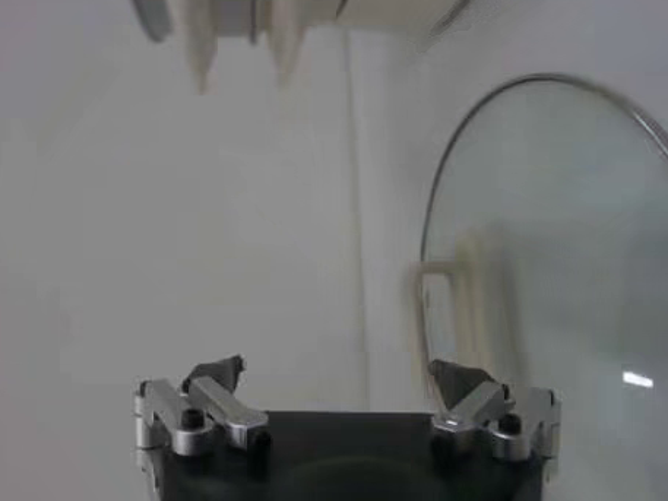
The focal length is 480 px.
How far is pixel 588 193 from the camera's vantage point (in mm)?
250

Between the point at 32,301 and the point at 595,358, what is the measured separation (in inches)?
24.10

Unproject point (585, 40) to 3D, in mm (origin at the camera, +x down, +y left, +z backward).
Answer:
(-106, -127, -244)

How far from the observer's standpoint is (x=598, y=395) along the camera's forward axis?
0.252m

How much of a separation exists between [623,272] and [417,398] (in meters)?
0.298

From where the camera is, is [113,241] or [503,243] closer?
[503,243]

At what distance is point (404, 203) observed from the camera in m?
0.494

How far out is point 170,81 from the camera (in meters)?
0.605

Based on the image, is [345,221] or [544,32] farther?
[345,221]

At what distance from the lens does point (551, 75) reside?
0.875 ft

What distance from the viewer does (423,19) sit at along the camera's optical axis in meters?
0.328

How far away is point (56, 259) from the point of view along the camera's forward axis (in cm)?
59.0

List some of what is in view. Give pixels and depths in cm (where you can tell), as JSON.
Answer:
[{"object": "steamer", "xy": [290, 0]}, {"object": "cover", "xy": [610, 285], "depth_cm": 24.0}]

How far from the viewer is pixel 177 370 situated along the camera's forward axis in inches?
24.16

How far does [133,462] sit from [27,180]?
14.99 inches

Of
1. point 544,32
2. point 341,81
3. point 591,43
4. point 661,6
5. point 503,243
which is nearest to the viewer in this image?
point 661,6

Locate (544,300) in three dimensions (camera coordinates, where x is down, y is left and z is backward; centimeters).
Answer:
(3.0, -12.5, -28.9)

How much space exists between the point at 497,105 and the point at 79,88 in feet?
1.691
